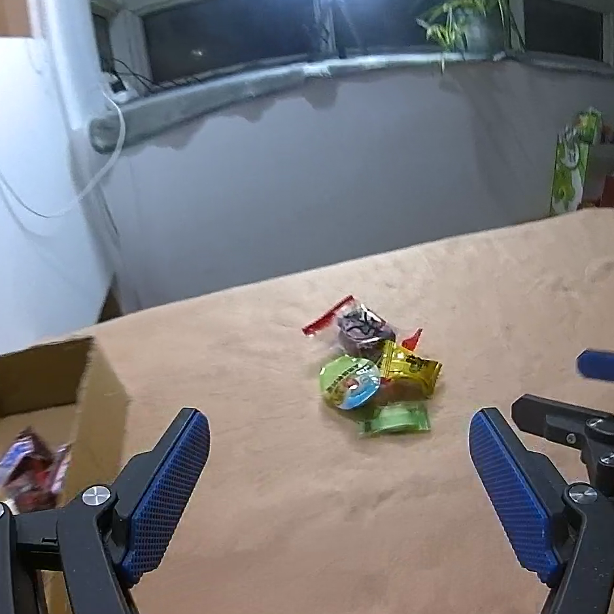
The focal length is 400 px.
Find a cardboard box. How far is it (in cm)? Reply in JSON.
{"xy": [65, 391], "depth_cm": 28.5}
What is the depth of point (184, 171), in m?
0.707
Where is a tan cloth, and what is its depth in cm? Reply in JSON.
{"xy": [334, 574], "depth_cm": 18.0}
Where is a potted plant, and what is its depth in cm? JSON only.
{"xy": [476, 22], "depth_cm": 67.3}
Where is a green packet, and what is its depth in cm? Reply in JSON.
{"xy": [396, 418], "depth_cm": 26.0}
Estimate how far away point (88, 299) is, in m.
0.619
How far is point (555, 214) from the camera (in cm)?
99.5
